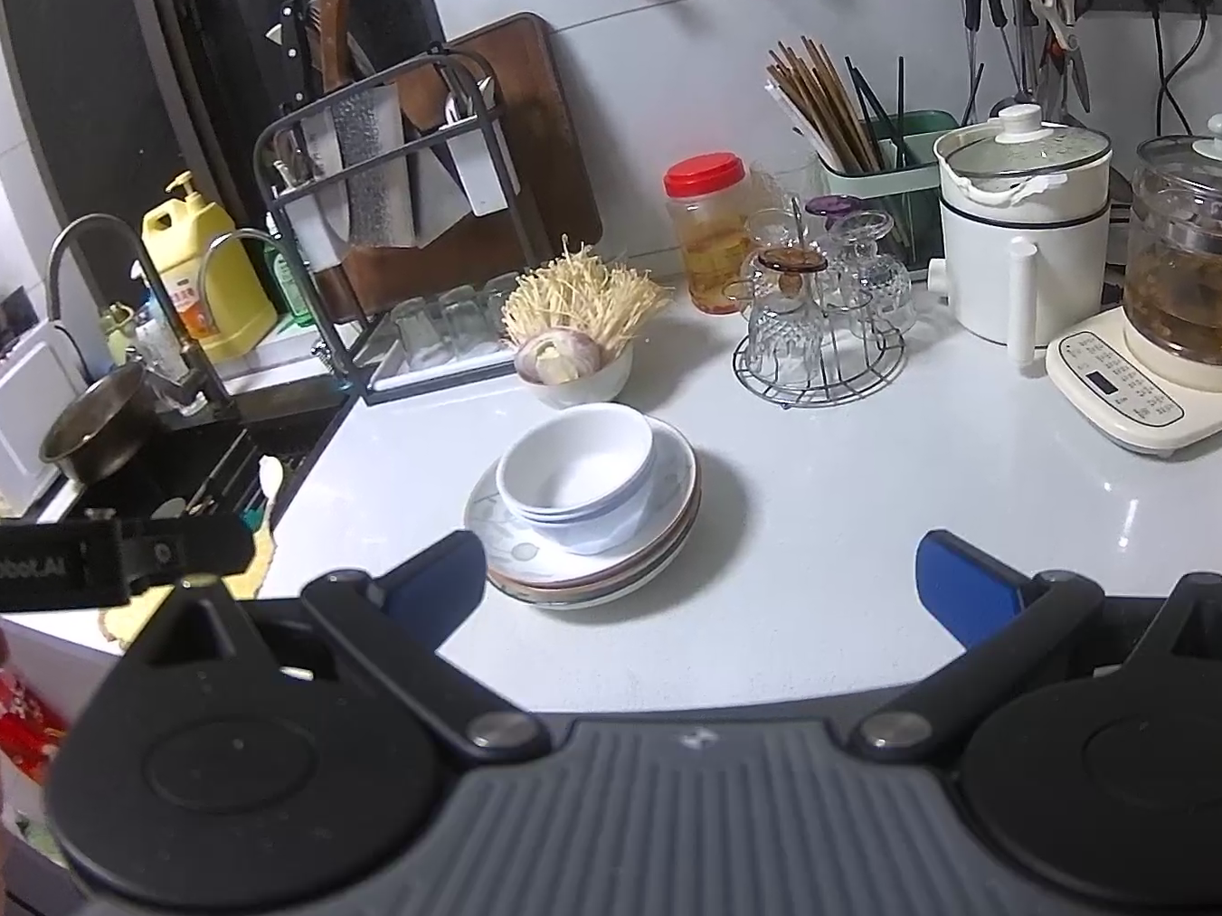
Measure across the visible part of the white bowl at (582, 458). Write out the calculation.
Physical size: about 12.3 cm
Edges: (504, 501), (651, 428)
Size in pixels = sqrt((651 - 504)^2 + (501 - 428)^2) = 164 px
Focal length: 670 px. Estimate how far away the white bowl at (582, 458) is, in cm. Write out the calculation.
Distance from the camera = focal length * physical size / size in pixels = 670 * 12.3 / 164 = 50.2 cm
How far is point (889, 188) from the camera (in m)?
0.679
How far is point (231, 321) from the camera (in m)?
0.937
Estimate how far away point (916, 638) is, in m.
0.384
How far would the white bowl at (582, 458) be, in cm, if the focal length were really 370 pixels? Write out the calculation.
Distance from the camera = focal length * physical size / size in pixels = 370 * 12.3 / 164 = 27.8 cm
